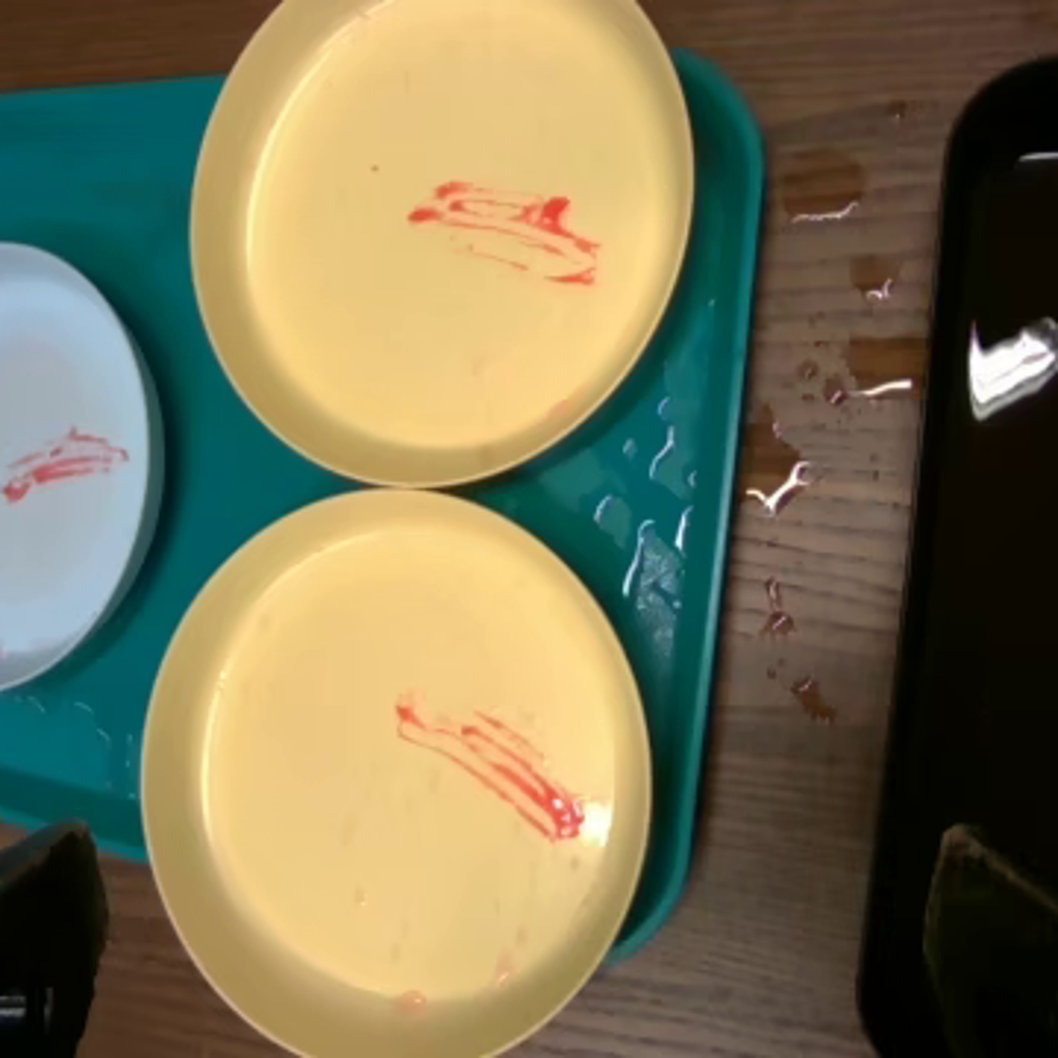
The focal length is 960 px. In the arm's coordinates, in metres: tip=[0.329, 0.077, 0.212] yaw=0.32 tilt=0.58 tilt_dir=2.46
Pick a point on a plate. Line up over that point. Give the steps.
Plate: at (398, 750)
Where the gripper would land: (743, 670)
Offset right in the image ~ -0.114 m
Offset up in the image ~ -0.031 m
Image right, in the arm's axes = (cos(yaw), sin(yaw)) = (cos(0.32), sin(0.32)) = (0.949, 0.315)
Image up, in the arm's axes = (-sin(yaw), cos(yaw)) = (-0.315, 0.949)
Move = offset right * image right + offset up * image up = -0.114 * (0.949, 0.315) + (-0.031) * (-0.315, 0.949) = (-0.098, -0.065) m
New position = tip + move = (0.329, 0.077) + (-0.098, -0.065) = (0.231, 0.012) m
Length of the move = sqrt((-0.098)**2 + (-0.065)**2) = 0.118 m
Lined up to begin with (within 0.02 m)? 0.118 >= 0.02, so no
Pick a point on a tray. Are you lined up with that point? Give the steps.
Tray: at (54, 171)
Where the gripper would land: (743, 670)
Offset right in the image ~ -0.292 m
Offset up in the image ~ 0.202 m
Image right, in the arm's axes = (cos(yaw), sin(yaw)) = (cos(0.32), sin(0.32)) = (0.949, 0.315)
Image up, in the arm's axes = (-sin(yaw), cos(yaw)) = (-0.315, 0.949)
Move = offset right * image right + offset up * image up = -0.292 * (0.949, 0.315) + 0.202 * (-0.315, 0.949) = (-0.341, 0.100) m
New position = tip + move = (0.329, 0.077) + (-0.341, 0.100) = (-0.012, 0.177) m
Length of the move = sqrt((-0.341)**2 + 0.100**2) = 0.355 m
Lined up (within 0.02 m)? 0.355 >= 0.02, so no
